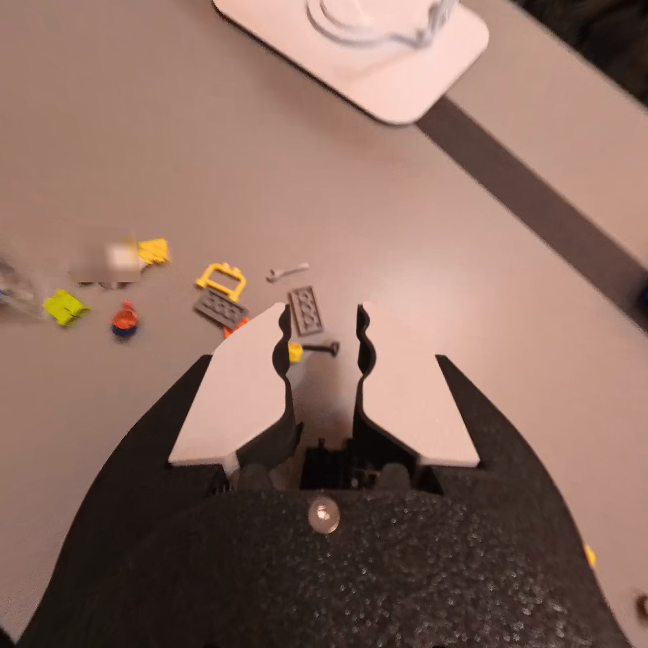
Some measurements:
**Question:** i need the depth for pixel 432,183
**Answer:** Approximately 0.217 m.

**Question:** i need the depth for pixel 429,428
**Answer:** Approximately 0.070 m.

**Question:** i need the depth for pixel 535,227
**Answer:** Approximately 0.213 m.

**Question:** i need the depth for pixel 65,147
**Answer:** Approximately 0.201 m.

